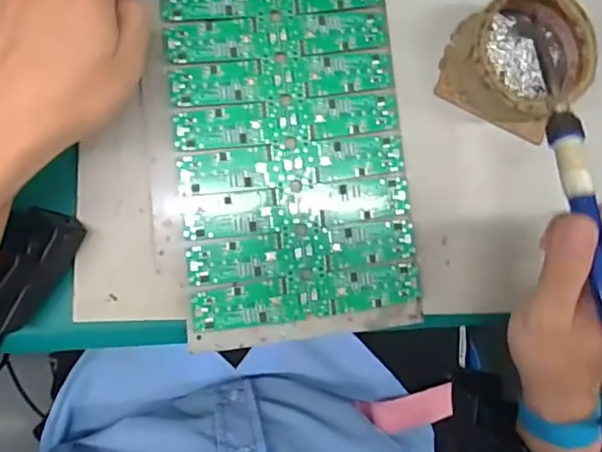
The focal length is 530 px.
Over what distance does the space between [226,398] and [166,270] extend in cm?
15.5

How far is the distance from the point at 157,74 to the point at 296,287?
0.167 m

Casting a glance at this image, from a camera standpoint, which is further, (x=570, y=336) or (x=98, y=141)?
(x=98, y=141)

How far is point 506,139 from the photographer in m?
0.360

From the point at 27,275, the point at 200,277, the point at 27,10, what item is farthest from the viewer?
the point at 200,277

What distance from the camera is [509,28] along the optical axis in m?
0.358

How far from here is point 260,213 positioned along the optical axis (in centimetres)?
34.9

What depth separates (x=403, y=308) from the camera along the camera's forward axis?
0.363m

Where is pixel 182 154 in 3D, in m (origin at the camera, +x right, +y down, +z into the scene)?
(-0.076, -0.047, 0.345)

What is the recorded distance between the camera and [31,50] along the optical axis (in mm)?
261

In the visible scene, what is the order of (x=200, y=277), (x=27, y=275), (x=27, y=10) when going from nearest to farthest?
(x=27, y=10) < (x=27, y=275) < (x=200, y=277)

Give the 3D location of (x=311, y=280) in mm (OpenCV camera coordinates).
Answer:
(7, 35, 351)

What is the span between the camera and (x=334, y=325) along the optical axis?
1.182ft

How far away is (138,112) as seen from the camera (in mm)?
351

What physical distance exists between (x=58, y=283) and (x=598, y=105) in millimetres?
399

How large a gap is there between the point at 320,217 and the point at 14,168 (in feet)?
0.580

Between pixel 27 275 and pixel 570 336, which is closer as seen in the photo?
pixel 570 336

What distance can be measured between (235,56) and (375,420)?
1.185ft

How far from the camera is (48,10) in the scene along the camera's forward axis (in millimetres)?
263

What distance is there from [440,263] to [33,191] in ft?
0.874

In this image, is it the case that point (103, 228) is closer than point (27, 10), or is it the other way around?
point (27, 10)

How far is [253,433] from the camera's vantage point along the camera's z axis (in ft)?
1.312

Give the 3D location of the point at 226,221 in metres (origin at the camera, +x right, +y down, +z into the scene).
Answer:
(-0.048, -0.004, 0.348)
